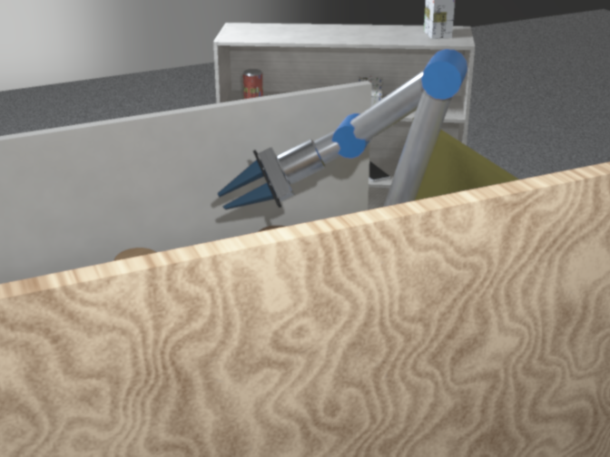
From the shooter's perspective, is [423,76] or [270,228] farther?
[270,228]

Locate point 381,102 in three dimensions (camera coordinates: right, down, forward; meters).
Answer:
(0.132, -0.218, 1.589)

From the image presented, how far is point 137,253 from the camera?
5.286ft

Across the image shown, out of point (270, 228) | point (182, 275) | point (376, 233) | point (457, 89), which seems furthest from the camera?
point (270, 228)

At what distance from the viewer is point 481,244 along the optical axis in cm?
77.0

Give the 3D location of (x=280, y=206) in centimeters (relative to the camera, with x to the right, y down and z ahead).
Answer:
(-4.6, -4.1, 169.6)

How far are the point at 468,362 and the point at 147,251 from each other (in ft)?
2.960

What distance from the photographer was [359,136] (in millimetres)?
1653

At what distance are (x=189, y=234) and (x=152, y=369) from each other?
3.875ft

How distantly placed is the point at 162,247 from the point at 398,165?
55.1 cm

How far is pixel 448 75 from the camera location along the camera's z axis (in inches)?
57.00

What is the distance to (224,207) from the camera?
1711 millimetres

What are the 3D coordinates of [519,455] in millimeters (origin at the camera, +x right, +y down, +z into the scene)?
(211, 224, 911)

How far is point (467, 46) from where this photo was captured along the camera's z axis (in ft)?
9.455

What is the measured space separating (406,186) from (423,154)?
6.5 cm

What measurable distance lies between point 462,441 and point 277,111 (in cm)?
106.7

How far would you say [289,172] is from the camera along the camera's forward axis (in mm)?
1681

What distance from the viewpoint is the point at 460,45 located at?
2.887 meters

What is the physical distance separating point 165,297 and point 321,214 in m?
1.315

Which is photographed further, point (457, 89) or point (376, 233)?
point (457, 89)

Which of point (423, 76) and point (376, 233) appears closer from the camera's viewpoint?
point (376, 233)

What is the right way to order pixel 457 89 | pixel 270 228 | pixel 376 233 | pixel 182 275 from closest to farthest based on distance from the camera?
pixel 182 275 → pixel 376 233 → pixel 457 89 → pixel 270 228

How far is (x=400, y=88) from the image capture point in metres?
1.545
